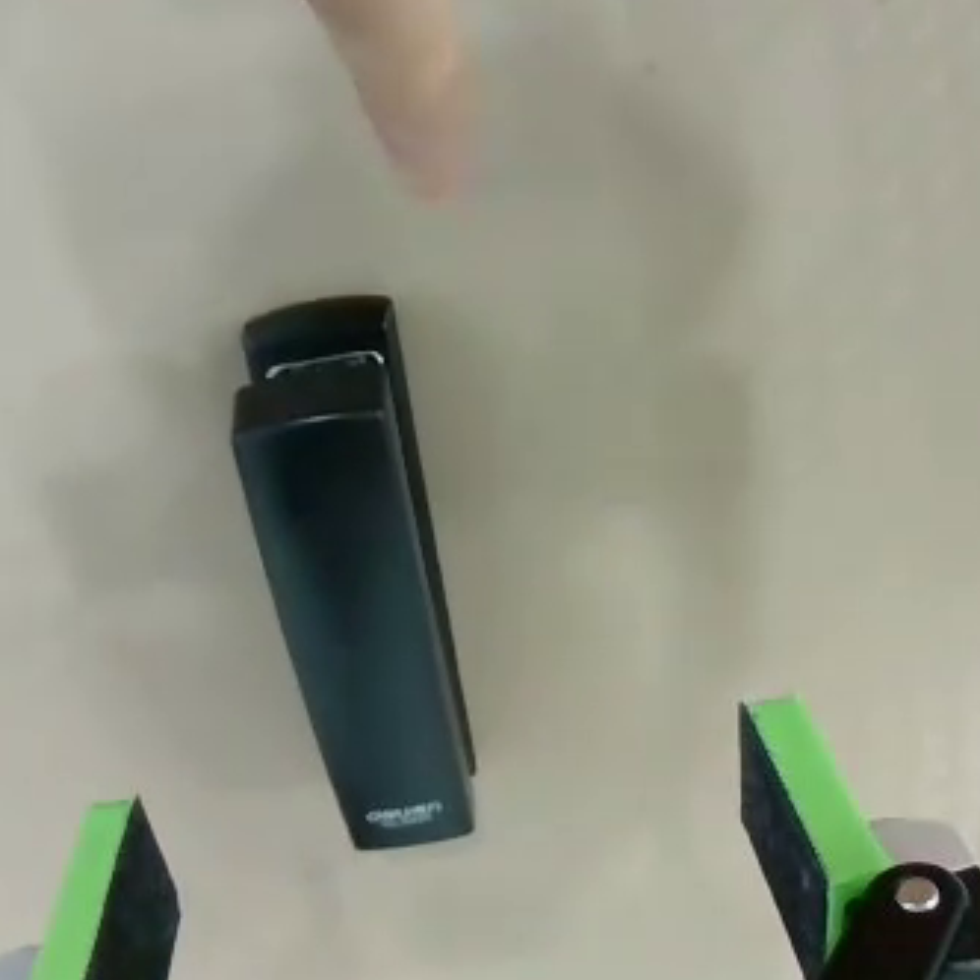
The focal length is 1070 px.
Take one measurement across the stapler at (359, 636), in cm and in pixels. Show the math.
Real size ≈ 11.9 cm
Opposite edges: (300, 306), (398, 846)
Size in the image = √((398 - 300)² + (846 - 306)²) = 549 px
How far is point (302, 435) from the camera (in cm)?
18.0
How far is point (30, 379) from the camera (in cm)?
23.0
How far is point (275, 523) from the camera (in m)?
0.185
